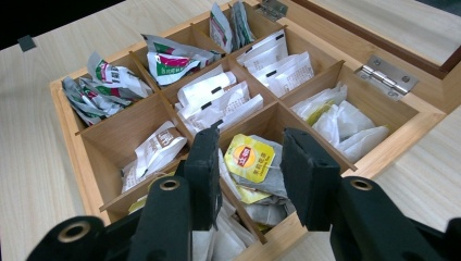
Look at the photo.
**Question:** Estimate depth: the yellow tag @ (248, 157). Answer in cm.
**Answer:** Its depth is about 17 cm.

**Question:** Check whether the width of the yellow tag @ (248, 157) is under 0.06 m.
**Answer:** yes

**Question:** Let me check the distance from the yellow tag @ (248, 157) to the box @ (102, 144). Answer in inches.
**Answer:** ~5 in

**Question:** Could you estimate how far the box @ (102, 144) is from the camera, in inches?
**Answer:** Maybe 8 in.

